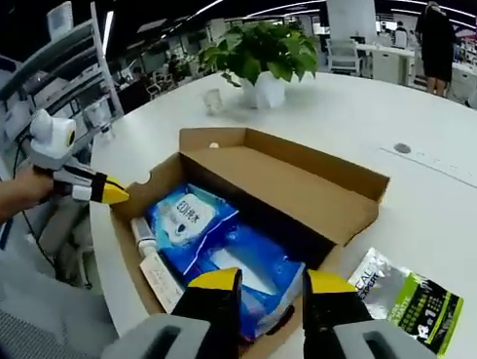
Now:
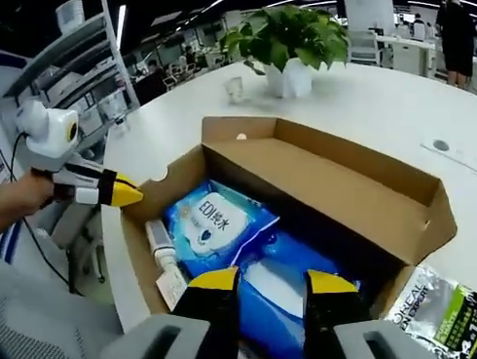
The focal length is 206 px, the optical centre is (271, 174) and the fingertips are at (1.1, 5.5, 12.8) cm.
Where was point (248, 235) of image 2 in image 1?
[213, 225]
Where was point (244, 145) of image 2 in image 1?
[216, 153]
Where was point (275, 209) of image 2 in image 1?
[237, 205]
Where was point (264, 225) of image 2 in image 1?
[226, 217]
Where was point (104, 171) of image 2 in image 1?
[96, 173]
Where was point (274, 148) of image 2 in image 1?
[241, 155]
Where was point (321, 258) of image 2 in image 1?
[272, 243]
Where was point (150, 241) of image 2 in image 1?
[135, 234]
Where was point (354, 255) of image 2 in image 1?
[299, 241]
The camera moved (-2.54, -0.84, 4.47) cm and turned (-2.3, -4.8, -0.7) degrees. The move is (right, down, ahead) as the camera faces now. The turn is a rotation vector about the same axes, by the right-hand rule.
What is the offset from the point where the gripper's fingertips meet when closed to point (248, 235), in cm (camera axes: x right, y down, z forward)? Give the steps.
In image 1: (213, 225)
Lens distortion: small
With the camera's turn undone = (213, 225) rotated by (2.3, 4.8, 0.7) degrees = (231, 215)
Shift in y = 215 - 235 = -20 px
Pixels from centre = 215 - 174 = 41 px
Depth = (focal length × move down - pixels from centre × move ahead) / shift = (206 × (-0.84) - 41 × 4.47) / (-20) = (-173.04 - 183.27) / (-20) = -356.31 / (-20) = 17.8 cm
Right of the camera ≈ -2.0 cm
Down from the camera ≈ 5.5 cm
Offset = (right, down, depth) - fingertips = (-2.0, 5.5, 17.8) - (1.1, 5.5, 12.8) = (-3.1, 0.0, 5.0) cm
Between the fingers? no
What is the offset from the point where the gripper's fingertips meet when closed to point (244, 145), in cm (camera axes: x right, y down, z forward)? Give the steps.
In image 1: (216, 153)
Lens distortion: too large to triangulate
Depth ≈ 31.0 cm
Right of the camera = (x - centre x) × depth / focal length = (244 - 271) × 31.0 / 206 = -4.1 cm
Down from the camera = (y - centre y) × depth / focal length = (145 - 174) × 31.0 / 206 = -4.4 cm
Offset = (right, down, depth) - fingertips = (-4.1, -4.4, 31.0) - (1.1, 5.5, 12.8) = (-5.2, -9.9, 18.2) cm
Between the fingers? no
